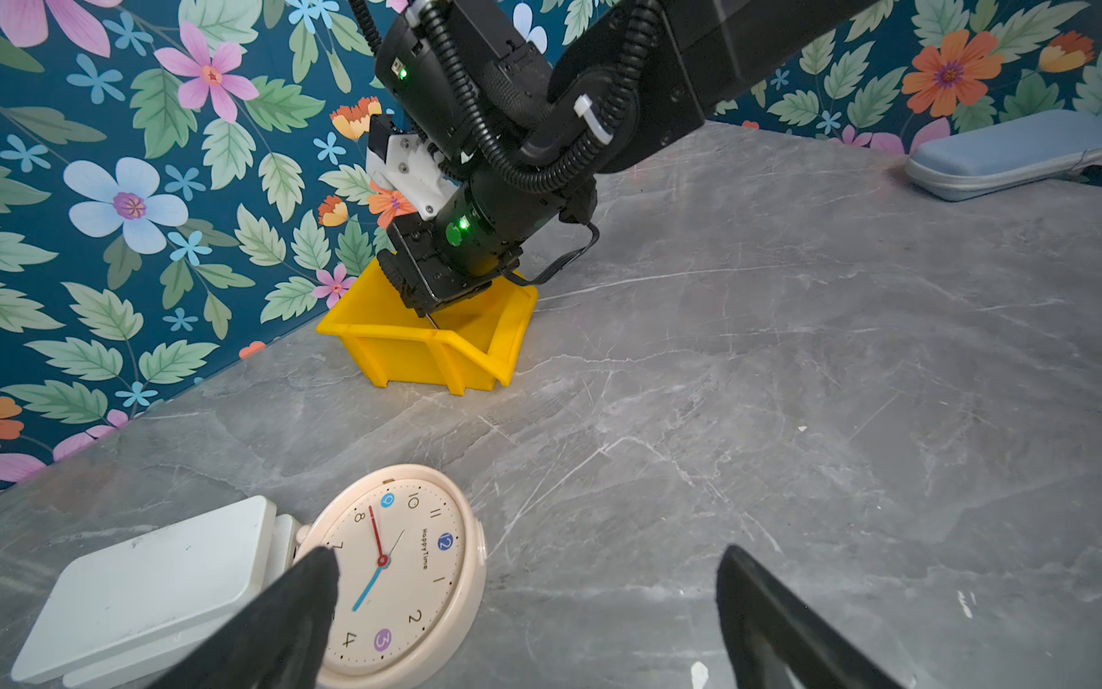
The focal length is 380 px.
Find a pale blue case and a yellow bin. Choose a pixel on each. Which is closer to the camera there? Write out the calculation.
Pale blue case: pixel (977, 161), depth ≈ 42.5 cm
Yellow bin: pixel (465, 355), depth ≈ 34.1 cm
Depths: 34.1 < 42.5
Closer to the camera: yellow bin
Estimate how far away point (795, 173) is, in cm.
54.3
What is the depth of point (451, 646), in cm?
23.7
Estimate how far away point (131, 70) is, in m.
0.363
